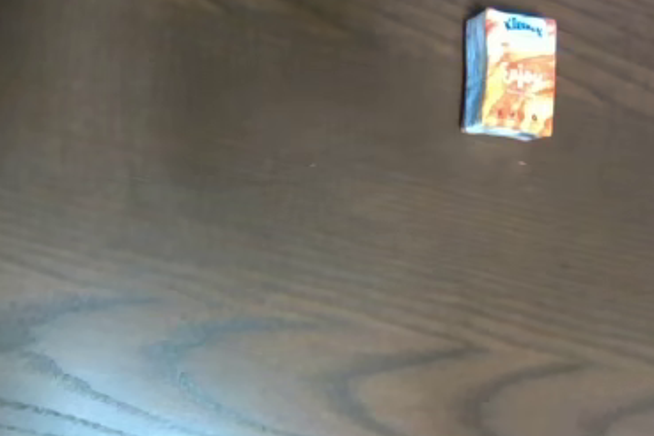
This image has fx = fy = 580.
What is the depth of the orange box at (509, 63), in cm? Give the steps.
Actual span: about 7.6 cm
Edges: (508, 135), (510, 11)
Span in the image = sqrt((510 - 508)^2 + (135 - 11)^2) = 124 px
Distance from the camera = focal length * actual span / span in the image = 580 * 7.6 / 124 = 35.5 cm
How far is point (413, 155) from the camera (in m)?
0.38
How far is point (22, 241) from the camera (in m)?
0.34
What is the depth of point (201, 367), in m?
0.36
